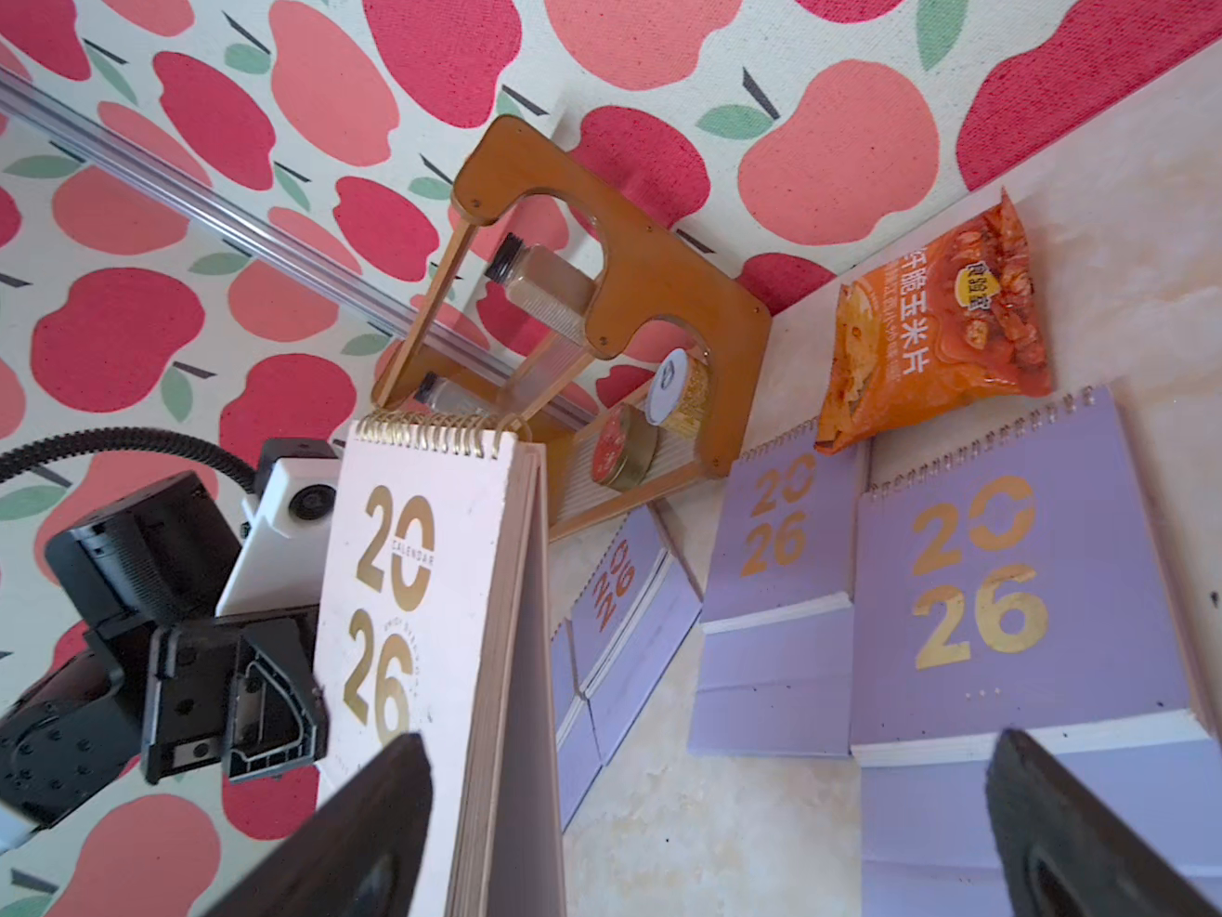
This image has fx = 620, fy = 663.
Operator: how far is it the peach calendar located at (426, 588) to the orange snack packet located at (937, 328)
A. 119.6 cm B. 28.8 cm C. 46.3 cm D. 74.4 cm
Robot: B
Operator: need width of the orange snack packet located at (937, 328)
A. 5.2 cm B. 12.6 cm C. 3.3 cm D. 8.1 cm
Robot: B
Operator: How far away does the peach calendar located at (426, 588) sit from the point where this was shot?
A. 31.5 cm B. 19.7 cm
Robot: B
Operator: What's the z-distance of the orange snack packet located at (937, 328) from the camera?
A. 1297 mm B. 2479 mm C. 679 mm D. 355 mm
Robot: D
